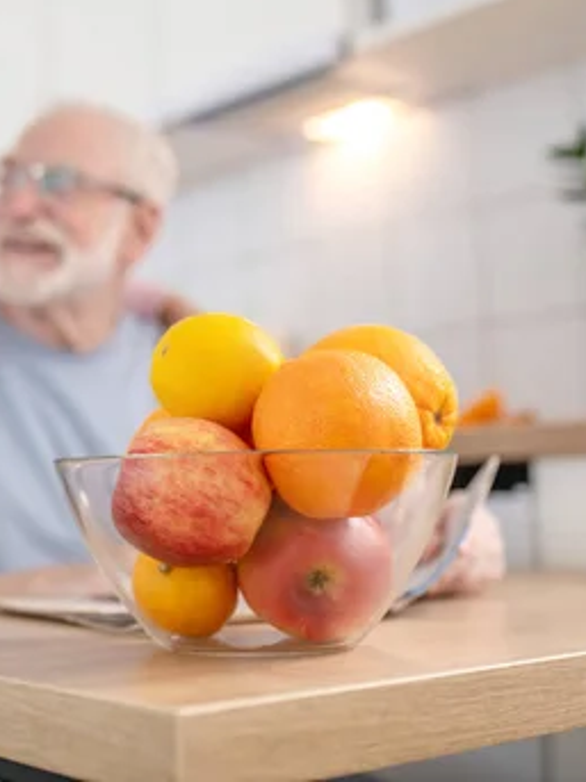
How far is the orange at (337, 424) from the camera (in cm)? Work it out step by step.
Edges: (251, 433), (422, 433)
Actual size ≈ 7.9 cm
Apparent size = 422 - 251 = 171 px
Focal length ≈ 1360 px
Distance = focal length × actual size / apparent size = 1360 × 7.9 / 171 = 62.8 cm
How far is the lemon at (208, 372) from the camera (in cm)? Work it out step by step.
Edges: (235, 314), (181, 416)
Actual size ≈ 5.8 cm
Apparent size = √((235 - 181)² + (416 - 314)²) = 115 px
Distance = focal length × actual size / apparent size = 1360 × 5.8 / 115 = 68.6 cm
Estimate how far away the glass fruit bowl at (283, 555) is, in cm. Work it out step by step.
Edges: (56, 467), (455, 459)
Actual size ≈ 18.3 cm
Apparent size = √((455 - 56)² + (467 - 459)²) = 399 px
Distance = focal length × actual size / apparent size = 1360 × 18.3 / 399 = 62.4 cm
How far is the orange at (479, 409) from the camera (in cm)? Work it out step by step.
Edges: (460, 412), (507, 412)
Actual size ≈ 6.5 cm
Apparent size = 507 - 460 = 47 px
Distance = focal length × actual size / apparent size = 1360 × 6.5 / 47 = 188.1 cm
